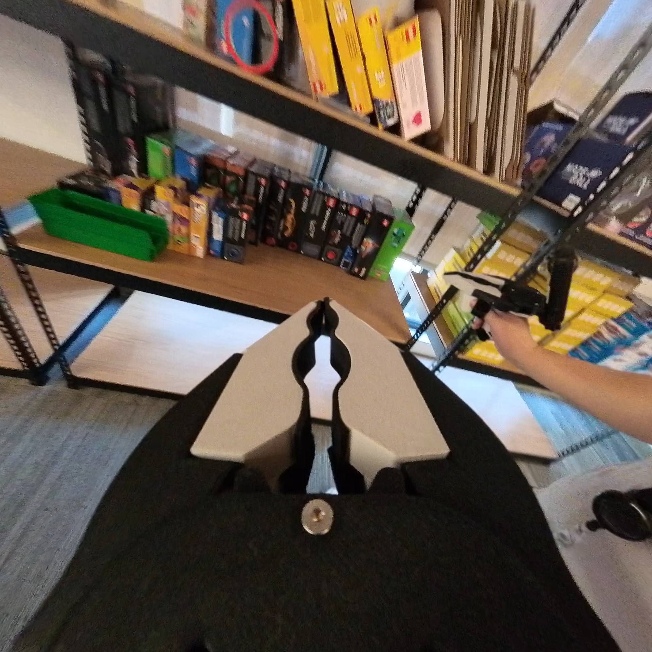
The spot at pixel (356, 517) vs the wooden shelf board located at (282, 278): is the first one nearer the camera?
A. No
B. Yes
B
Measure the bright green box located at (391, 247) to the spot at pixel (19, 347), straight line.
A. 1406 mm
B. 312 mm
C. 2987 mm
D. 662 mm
A
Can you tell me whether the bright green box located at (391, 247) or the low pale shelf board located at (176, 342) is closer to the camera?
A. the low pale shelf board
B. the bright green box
B
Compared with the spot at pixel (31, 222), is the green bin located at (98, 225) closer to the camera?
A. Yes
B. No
A
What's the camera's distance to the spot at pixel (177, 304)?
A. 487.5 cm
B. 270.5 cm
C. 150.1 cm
C
